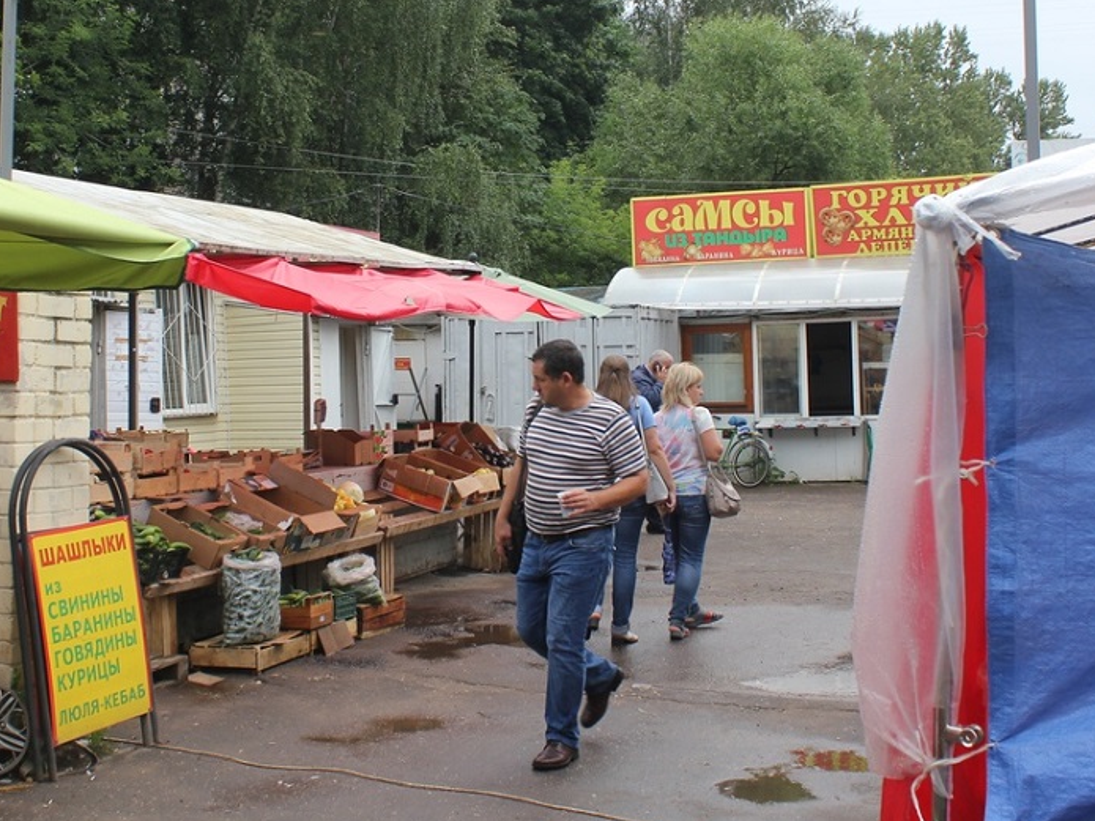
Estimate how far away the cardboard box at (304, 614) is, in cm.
849.2
